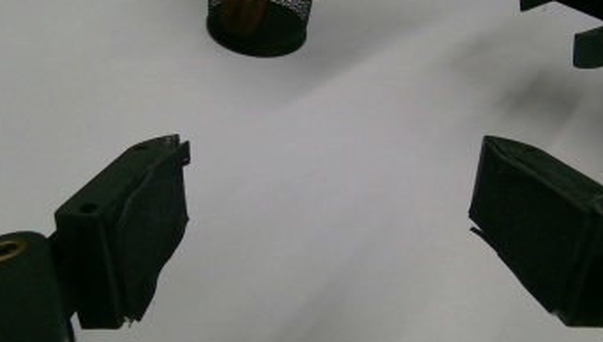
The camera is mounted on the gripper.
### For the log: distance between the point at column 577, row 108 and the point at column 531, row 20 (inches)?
Looks like 6.4in.

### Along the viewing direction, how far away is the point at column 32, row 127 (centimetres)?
Estimated at 21.3cm.

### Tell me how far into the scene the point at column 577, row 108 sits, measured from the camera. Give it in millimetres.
I'd say 323mm.

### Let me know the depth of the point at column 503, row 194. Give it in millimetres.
88mm or so.

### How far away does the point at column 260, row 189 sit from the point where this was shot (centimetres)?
About 21.4cm.

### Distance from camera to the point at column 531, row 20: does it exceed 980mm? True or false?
False

